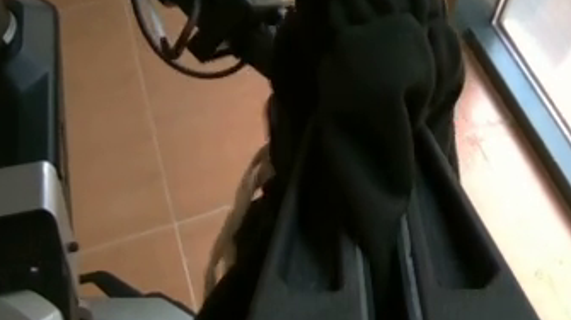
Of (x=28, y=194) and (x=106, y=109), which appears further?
(x=106, y=109)

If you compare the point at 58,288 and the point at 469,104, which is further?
the point at 469,104

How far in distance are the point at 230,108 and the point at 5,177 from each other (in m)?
1.019

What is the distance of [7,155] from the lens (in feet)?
1.708

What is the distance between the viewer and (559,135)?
137.0 centimetres

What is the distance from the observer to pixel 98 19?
1.670 m

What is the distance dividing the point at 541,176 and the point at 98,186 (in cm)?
111.7

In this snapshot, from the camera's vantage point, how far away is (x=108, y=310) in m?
1.028

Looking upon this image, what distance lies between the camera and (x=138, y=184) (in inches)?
55.82

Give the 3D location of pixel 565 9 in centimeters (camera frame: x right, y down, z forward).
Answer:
(70.7, -38.1, 132.5)

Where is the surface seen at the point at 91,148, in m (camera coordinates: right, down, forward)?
(-0.504, -0.029, 1.469)

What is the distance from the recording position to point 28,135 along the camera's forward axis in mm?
532

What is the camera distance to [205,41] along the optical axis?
36.5 centimetres

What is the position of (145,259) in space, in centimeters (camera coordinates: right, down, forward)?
(-32.7, 23.6, 132.9)

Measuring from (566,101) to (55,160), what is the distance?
1318 mm

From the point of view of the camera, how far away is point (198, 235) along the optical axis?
134.6 centimetres

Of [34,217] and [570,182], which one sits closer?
[34,217]

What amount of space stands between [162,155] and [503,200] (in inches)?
34.26

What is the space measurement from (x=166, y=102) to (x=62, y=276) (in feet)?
3.507

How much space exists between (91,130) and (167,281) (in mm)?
478

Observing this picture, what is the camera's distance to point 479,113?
143.8 cm
